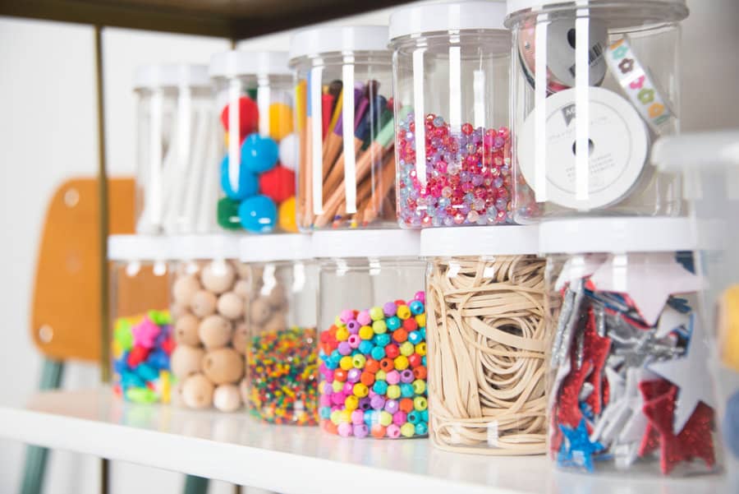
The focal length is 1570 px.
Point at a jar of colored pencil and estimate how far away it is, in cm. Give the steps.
Pixel: (344, 127)
Opposite edges: (341, 27), (347, 228)
Size in the image = sqrt((347 - 341)^2 + (228 - 27)^2) = 201 px
True size ≈ 12.8 cm
Depth = focal length * true size / size in the image = 1570 * 12.8 / 201 = 100.0 cm
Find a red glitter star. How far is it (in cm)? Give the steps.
Pixel: (689, 433)
Opposite edges: (644, 382), (709, 467)
Size in the image = sqrt((709 - 644)^2 + (467 - 382)^2) = 107 px
True size ≈ 5.5 cm
Depth = focal length * true size / size in the image = 1570 * 5.5 / 107 = 80.7 cm
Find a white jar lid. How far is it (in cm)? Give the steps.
Pixel: (617, 234)
Opposite edges: (539, 236), (695, 234)
Size in the image = sqrt((695 - 539)^2 + (236 - 234)^2) = 156 px
True size ≈ 8.0 cm
Depth = focal length * true size / size in the image = 1570 * 8.0 / 156 = 80.5 cm
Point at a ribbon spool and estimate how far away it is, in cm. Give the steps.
Pixel: (605, 150)
Opposite edges: (518, 158), (648, 140)
Size in the image = sqrt((648 - 518)^2 + (158 - 140)^2) = 131 px
True size ≈ 6.9 cm
Depth = focal length * true size / size in the image = 1570 * 6.9 / 131 = 82.7 cm
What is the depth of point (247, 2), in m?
1.237
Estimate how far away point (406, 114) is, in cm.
95.2
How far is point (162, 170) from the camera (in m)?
1.190
